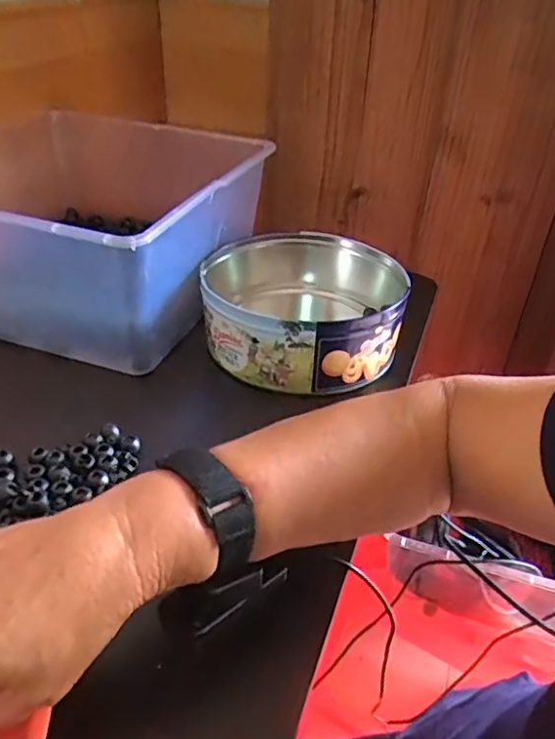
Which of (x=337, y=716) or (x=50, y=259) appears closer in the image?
(x=50, y=259)

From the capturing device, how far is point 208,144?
677 mm

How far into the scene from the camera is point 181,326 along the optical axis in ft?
1.913

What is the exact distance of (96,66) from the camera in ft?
2.532

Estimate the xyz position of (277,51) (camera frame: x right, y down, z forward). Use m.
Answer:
(0.000, -0.367, 0.678)

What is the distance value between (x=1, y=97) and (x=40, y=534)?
569 mm

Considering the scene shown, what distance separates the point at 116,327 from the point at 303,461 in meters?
0.258

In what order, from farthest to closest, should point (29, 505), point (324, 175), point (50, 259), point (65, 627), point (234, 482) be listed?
point (324, 175) → point (50, 259) → point (29, 505) → point (234, 482) → point (65, 627)

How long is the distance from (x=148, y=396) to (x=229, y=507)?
0.271m

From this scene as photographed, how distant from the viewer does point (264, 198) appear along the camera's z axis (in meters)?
0.782

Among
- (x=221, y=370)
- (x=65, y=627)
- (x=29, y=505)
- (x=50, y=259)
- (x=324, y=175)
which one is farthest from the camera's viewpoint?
(x=324, y=175)

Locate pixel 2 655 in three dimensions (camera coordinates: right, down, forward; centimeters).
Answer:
(-11.1, 11.5, 23.5)

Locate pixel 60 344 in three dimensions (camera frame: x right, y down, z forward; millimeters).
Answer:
(-200, -23, 545)

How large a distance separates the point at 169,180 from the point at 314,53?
22.4cm

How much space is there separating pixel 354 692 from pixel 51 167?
84.3cm

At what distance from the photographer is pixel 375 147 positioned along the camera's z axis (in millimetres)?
712

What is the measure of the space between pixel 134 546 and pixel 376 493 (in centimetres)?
13.3

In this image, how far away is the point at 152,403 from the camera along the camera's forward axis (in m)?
0.534

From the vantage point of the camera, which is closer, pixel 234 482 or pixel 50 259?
pixel 234 482

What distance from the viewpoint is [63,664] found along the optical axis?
0.811ft

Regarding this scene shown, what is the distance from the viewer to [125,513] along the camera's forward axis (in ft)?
0.905

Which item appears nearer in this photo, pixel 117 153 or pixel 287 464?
pixel 287 464

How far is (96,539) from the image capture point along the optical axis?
10.39 inches
